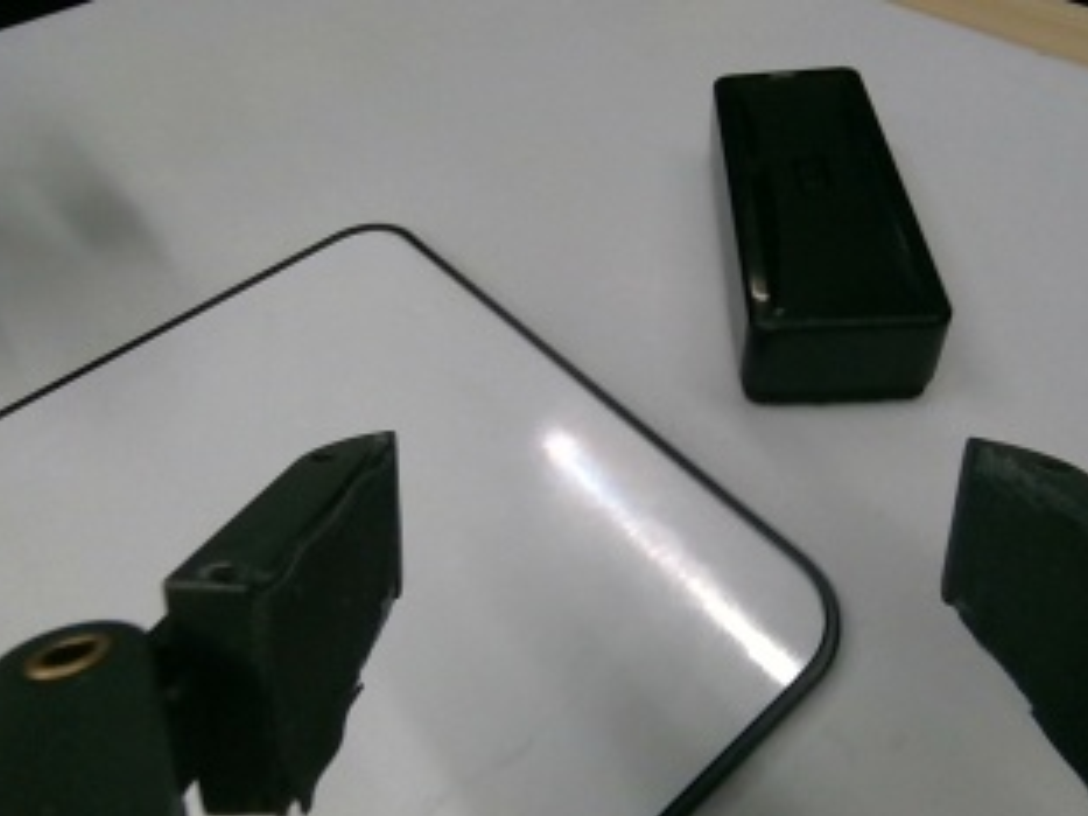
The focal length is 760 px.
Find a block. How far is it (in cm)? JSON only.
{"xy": [823, 225], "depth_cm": 20.0}
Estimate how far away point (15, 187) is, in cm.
30.5
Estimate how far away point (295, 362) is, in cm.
22.3
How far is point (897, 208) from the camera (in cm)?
20.2
